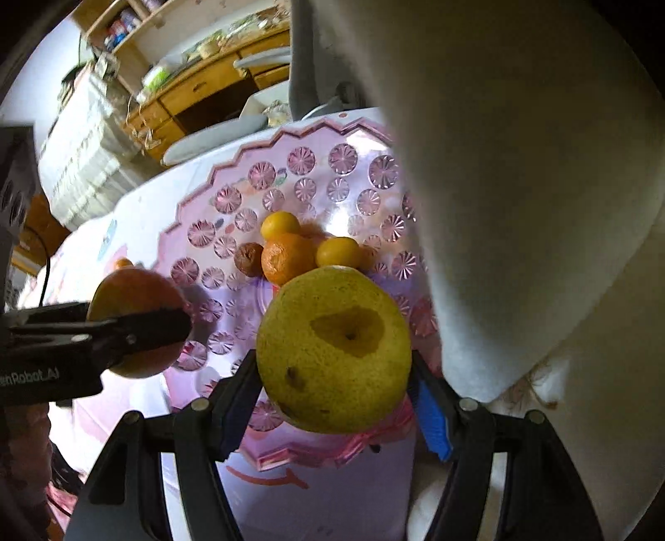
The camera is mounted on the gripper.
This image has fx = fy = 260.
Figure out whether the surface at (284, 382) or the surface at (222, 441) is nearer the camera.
the surface at (222, 441)
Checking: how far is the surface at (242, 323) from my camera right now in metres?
0.225 m
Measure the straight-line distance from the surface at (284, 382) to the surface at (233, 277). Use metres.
0.172 m
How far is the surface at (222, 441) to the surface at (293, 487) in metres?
0.158 m
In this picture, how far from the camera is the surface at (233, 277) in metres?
0.234 m
